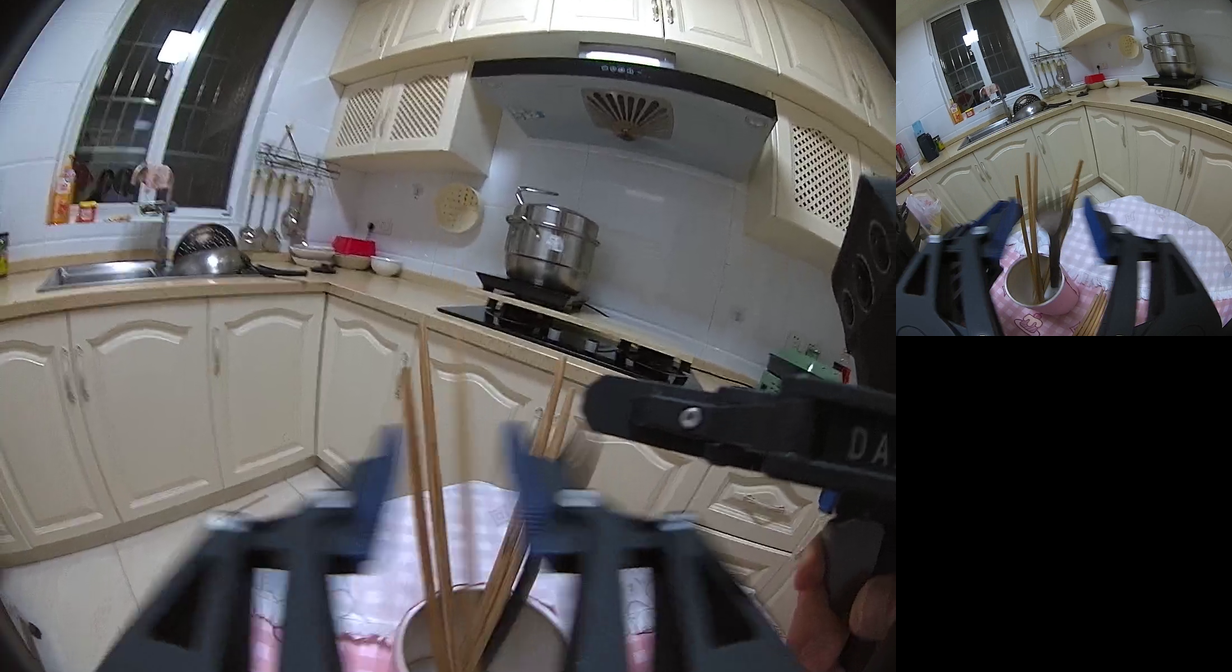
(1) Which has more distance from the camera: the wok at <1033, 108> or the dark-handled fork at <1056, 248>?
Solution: In terms of distance to the camera, between the dark-handled fork at <1056, 248> and the wok at <1033, 108> the larger belongs to the wok.
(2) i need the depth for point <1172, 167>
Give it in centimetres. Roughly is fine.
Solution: The camera depth at point <1172, 167> is 64 cm.
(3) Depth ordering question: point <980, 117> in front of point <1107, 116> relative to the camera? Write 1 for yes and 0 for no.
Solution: 0
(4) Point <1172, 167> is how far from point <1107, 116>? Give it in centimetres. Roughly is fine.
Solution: Taking depth into account, point <1107, 116> and point <1172, 167> are 52 cm apart.
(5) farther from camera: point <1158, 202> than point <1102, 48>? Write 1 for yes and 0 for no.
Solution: 0
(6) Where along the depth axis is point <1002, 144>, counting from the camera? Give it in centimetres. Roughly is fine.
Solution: The range from the camera to point <1002, 144> is 100 cm.
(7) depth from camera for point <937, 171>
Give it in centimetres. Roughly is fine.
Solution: Point <937, 171> has a depth from the camera of 85 cm.
